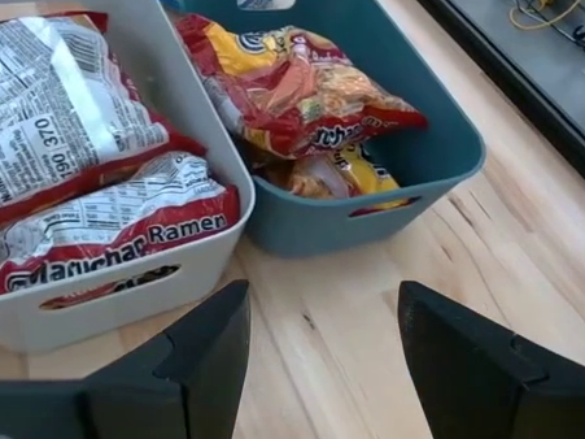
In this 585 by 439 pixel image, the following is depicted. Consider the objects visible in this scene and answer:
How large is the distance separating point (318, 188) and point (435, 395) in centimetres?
16.6

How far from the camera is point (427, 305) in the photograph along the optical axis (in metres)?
0.089

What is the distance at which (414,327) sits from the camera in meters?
0.094

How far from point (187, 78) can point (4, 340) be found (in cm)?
16.1

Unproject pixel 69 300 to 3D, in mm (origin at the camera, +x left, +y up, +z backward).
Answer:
(95, -35, -178)

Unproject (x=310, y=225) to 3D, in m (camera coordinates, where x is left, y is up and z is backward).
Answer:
(-0.010, -0.003, -0.225)

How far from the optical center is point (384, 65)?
12.68 inches

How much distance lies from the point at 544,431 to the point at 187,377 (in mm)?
49

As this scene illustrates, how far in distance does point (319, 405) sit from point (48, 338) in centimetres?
14.2

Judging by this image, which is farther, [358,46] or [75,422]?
[358,46]

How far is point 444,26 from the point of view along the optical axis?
0.503 meters

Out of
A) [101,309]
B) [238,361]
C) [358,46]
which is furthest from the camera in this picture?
[358,46]

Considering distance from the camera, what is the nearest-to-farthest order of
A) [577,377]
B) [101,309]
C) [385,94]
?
[577,377], [101,309], [385,94]

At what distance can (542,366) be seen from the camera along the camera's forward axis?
0.210 feet

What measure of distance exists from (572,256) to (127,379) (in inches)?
14.53

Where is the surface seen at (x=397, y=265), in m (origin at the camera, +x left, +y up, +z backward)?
(-0.073, -0.032, -0.295)

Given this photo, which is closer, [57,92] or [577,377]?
[577,377]

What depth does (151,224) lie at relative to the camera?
0.192 metres

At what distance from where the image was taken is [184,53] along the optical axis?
0.235 meters

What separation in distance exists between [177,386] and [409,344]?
59 millimetres

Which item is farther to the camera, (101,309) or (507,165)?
(507,165)

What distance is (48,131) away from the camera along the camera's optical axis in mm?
195

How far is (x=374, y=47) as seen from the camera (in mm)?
330
